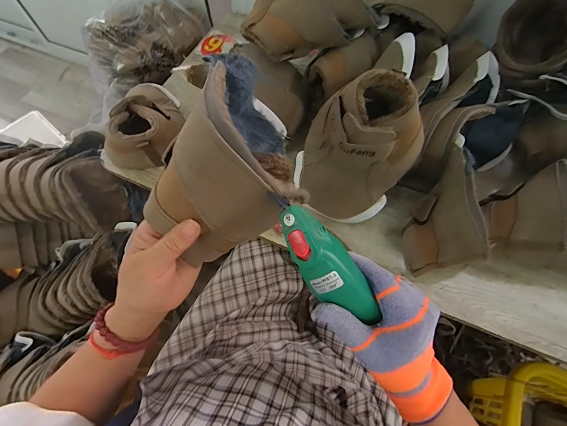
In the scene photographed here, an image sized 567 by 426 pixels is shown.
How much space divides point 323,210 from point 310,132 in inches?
5.61

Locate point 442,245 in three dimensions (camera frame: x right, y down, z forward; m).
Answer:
(0.236, 0.047, 0.434)

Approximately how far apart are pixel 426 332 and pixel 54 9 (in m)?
2.056

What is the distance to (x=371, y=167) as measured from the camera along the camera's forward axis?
0.475 meters

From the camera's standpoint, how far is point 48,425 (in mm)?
244

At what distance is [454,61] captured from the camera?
0.577 m

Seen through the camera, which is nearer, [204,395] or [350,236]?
[204,395]

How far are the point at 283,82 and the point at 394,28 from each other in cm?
26.1

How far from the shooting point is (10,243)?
746 mm

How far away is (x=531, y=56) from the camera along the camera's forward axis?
576mm

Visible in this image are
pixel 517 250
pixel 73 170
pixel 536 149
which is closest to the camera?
pixel 517 250

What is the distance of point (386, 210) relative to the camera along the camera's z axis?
57.5 cm

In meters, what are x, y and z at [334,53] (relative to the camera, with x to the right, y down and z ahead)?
(0.096, -0.298, 0.536)

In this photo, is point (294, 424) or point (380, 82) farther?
point (380, 82)

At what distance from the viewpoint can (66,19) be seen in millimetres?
1451

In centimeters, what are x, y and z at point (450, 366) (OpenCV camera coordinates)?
(47.4, 43.5, 84.2)

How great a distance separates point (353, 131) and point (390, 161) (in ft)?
0.308

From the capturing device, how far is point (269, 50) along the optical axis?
500 millimetres

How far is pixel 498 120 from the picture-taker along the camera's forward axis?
0.579m

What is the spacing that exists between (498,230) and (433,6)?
0.421m

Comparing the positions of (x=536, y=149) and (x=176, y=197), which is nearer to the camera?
(x=176, y=197)

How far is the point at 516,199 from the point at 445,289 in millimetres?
181

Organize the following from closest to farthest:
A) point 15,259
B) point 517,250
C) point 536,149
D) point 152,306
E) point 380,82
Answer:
point 152,306, point 380,82, point 517,250, point 536,149, point 15,259
